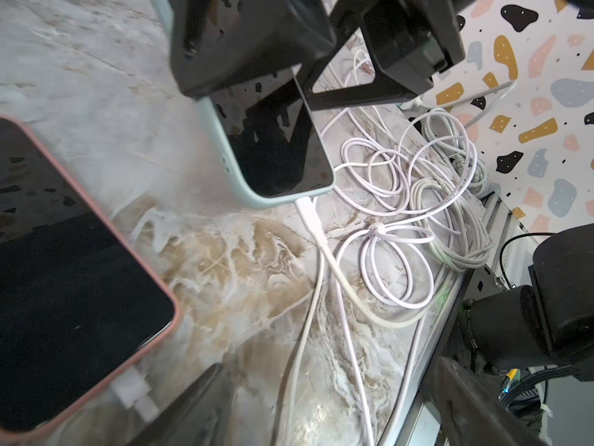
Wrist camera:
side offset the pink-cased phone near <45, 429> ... Left by 4.7 in
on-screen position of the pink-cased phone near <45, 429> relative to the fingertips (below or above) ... Below
